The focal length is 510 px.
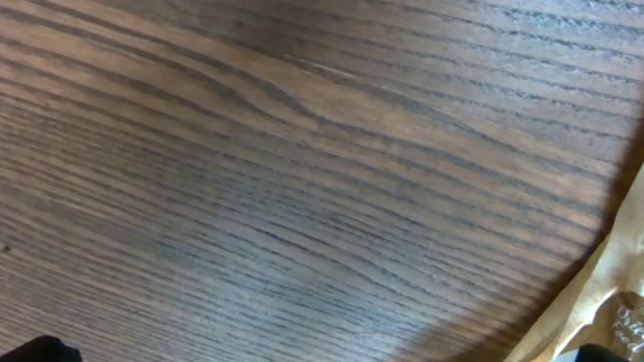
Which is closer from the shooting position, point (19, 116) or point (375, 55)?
point (375, 55)

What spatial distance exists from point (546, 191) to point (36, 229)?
17.3 cm

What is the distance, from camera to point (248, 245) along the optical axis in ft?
0.57

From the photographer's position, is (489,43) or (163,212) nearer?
(489,43)

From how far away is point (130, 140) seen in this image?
0.542ft

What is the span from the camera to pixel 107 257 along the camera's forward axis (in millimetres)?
182

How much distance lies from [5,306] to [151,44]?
0.401 feet

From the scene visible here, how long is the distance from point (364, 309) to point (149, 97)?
10.0cm

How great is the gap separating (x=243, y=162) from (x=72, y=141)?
58 mm

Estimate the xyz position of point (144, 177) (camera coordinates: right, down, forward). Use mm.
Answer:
(-59, -1, 169)

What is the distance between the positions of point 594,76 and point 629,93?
1.1 cm

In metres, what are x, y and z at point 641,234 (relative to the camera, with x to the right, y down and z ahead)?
(0.096, 0.016, 0.153)

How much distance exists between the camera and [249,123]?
158 mm

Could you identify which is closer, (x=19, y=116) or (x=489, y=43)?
(x=489, y=43)

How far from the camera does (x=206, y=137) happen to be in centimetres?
16.1

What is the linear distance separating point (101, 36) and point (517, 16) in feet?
0.40

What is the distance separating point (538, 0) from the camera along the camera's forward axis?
13.7cm

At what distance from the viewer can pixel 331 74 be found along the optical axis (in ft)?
0.49

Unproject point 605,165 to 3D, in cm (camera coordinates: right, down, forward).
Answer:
(8.3, -0.5, 14.9)

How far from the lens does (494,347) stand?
0.571 feet

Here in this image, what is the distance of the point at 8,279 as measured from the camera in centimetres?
19.1
